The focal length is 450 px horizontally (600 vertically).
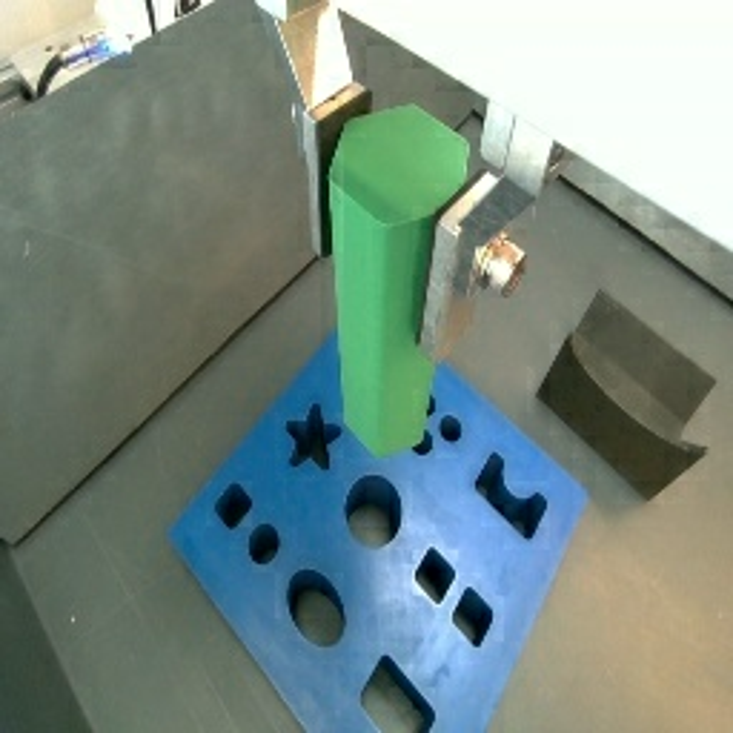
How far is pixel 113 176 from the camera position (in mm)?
385

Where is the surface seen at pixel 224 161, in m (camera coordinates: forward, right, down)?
(0.434, -0.129, -0.152)

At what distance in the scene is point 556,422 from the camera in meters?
0.43

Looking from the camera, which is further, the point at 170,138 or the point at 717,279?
the point at 717,279

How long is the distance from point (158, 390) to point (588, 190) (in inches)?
20.96

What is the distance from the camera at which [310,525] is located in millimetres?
333

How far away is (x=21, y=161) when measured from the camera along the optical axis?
1.145 ft

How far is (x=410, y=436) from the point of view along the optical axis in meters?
0.20

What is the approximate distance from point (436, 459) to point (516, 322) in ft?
0.61

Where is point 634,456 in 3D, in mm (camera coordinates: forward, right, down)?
(390, 242, 57)

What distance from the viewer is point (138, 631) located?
0.34m

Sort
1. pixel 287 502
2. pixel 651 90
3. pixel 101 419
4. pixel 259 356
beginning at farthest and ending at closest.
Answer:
pixel 259 356 → pixel 101 419 → pixel 287 502 → pixel 651 90

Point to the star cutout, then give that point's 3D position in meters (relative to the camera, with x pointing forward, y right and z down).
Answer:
[310, 439], at (0.405, -0.043, 0.047)

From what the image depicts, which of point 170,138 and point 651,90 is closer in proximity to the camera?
point 651,90

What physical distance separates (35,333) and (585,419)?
477mm

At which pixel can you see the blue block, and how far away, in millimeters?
[387,562], 324 millimeters

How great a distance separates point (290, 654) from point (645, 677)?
273 mm

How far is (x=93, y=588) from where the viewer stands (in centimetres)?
35.6

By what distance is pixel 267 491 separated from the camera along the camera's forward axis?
0.34 metres
